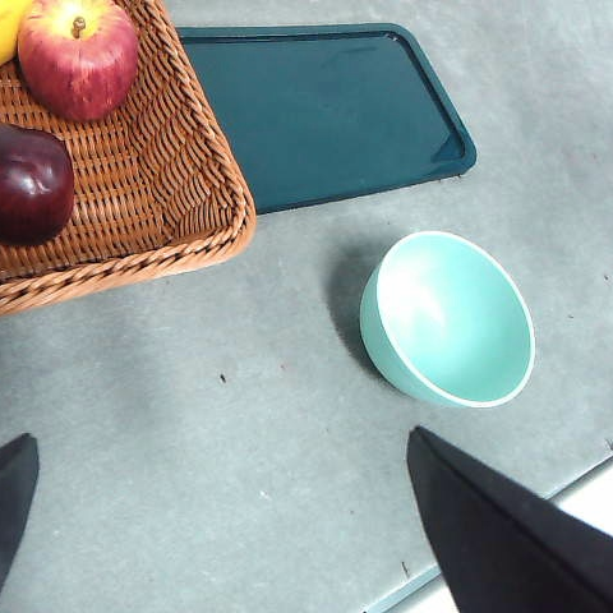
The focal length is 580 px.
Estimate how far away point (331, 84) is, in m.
0.495
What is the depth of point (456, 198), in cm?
50.1
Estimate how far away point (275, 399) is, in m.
0.370
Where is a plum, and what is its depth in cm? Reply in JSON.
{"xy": [13, 183], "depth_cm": 28.8}
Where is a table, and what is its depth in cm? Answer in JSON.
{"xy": [189, 422], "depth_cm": 34.4}
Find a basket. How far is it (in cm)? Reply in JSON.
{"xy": [189, 167], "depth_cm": 36.2}
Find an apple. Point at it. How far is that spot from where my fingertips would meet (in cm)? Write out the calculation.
Where the fingertips would meet: pixel (230, 446), depth ≈ 12.3 cm
Apple: pixel (78, 55), depth ≈ 32.6 cm
Ahead = object depth − fingertip depth = 32.6 − 12.3 = 20.3 cm
Right of the fingertips ≈ -8.3 cm
Down from the fingertips ≈ -17.0 cm
Distance = √(ahead² + right² + down²) = √(20.3² + (-8.3)² + (-17.0)²) = 27.7 cm
